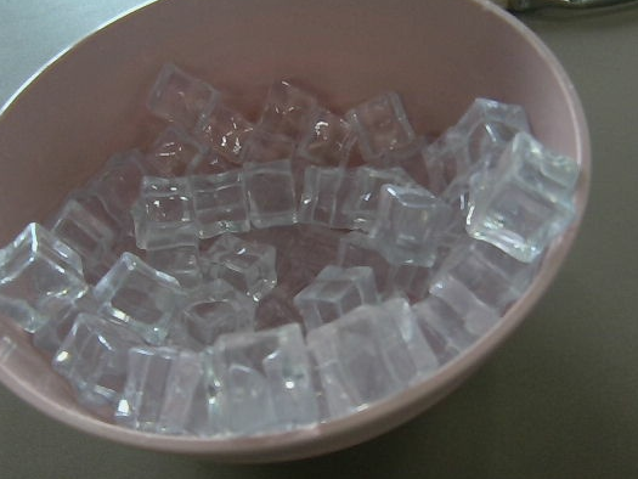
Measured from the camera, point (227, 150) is 26.5 centimeters away.
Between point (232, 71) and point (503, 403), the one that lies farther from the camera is point (232, 71).
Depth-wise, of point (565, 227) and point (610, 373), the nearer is point (565, 227).
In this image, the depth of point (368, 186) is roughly 25.2 centimeters.
